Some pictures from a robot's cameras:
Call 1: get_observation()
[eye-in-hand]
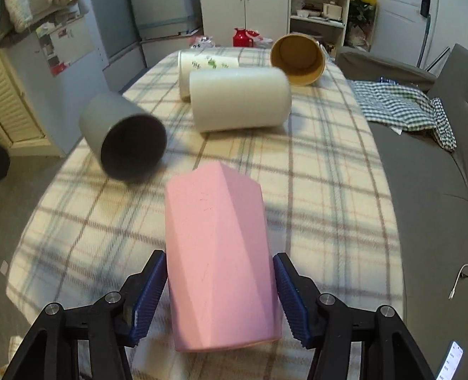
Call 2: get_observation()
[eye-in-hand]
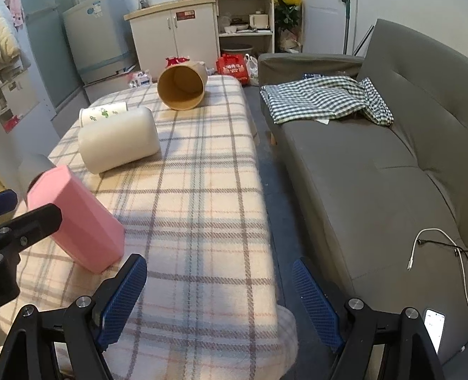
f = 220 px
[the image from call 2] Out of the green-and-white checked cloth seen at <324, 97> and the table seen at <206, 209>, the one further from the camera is the green-and-white checked cloth.
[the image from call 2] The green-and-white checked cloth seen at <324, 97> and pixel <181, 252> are 31.7 in apart.
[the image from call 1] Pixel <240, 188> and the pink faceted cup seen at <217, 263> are 1.7 in apart.
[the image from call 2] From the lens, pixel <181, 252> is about 7.6 in away.
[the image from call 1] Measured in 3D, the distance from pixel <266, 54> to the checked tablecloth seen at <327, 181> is 14.4 in.
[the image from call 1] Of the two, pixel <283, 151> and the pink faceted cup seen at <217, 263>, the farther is pixel <283, 151>.
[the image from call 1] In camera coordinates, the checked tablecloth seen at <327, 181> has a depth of 7.9 in.
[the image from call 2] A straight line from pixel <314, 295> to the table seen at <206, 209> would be 6.1 in long.
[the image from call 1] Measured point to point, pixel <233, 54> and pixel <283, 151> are 12.7 in apart.
